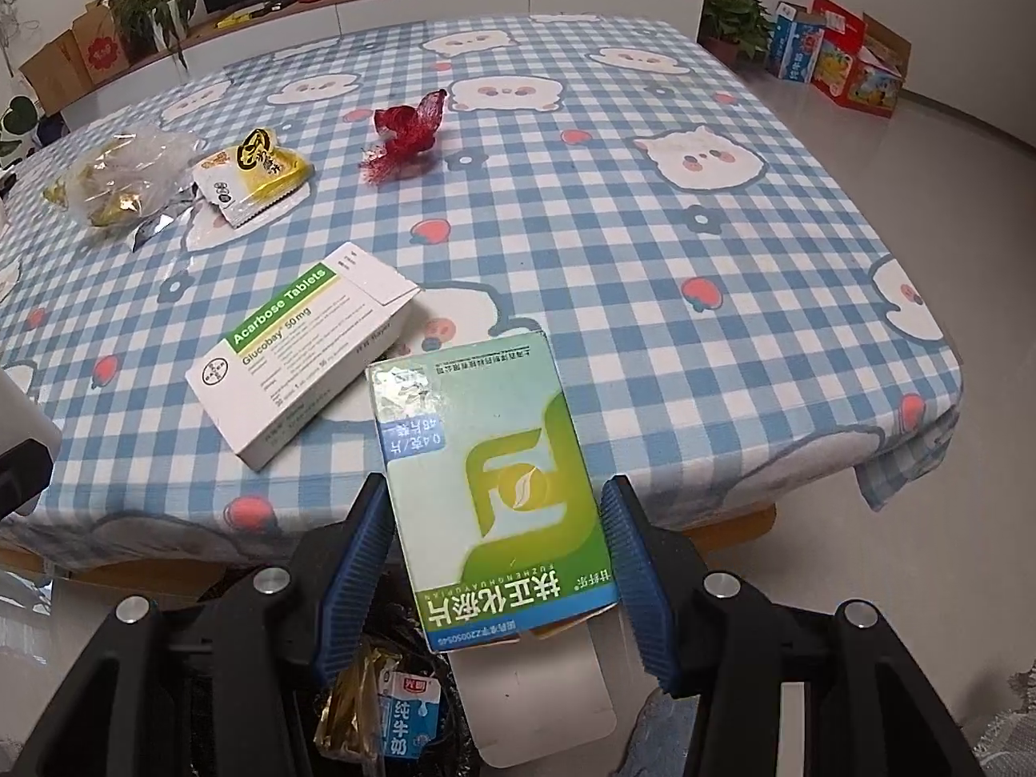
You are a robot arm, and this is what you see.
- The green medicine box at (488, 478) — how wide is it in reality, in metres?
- Around 0.047 m.
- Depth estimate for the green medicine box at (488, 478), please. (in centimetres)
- Around 11.5 cm.
